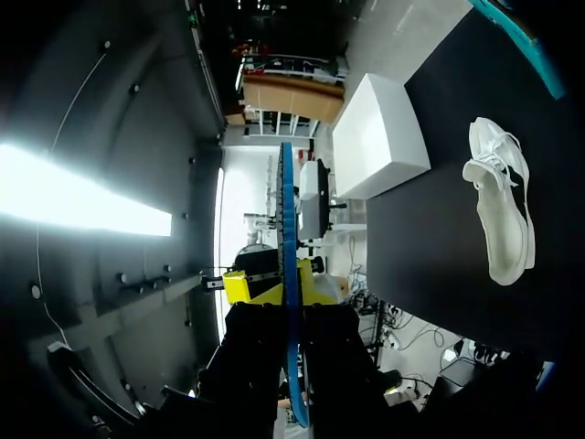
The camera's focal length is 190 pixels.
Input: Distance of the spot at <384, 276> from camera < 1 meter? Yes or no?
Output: Yes.
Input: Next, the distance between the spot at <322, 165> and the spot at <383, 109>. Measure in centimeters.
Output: 126.6 centimeters.
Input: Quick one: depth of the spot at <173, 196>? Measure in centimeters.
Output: 359.9 centimeters.
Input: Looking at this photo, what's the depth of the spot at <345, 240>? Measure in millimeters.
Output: 2894 millimeters.
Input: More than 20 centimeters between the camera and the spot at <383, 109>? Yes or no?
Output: Yes.
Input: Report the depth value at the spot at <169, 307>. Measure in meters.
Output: 3.247 meters.
